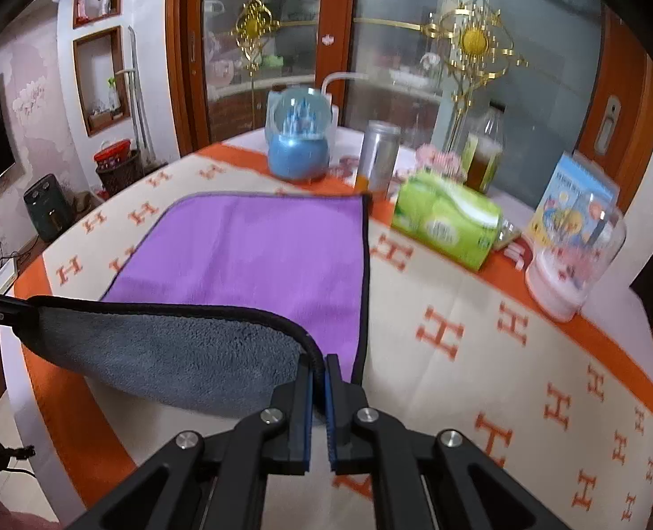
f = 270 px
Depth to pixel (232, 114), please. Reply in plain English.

Measured from the camera, pixel (232, 114) is 95.7 cm away.

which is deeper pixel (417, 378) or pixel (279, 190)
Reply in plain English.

For pixel (417, 378) versus pixel (279, 190), the deeper object is pixel (279, 190).

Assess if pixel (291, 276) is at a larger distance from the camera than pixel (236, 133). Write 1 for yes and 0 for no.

0

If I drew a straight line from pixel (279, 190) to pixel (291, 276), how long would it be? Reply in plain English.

A string stretched from pixel (279, 190) to pixel (291, 276) would measure 18.3 cm.

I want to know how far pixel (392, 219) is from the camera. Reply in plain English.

The camera is separated from pixel (392, 219) by 35.0 cm.

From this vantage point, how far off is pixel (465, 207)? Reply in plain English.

The z-distance from the camera to pixel (465, 207) is 29.2 cm.

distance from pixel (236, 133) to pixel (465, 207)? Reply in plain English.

Measured point to point, pixel (236, 133) and pixel (465, 207) are 102.3 cm apart.

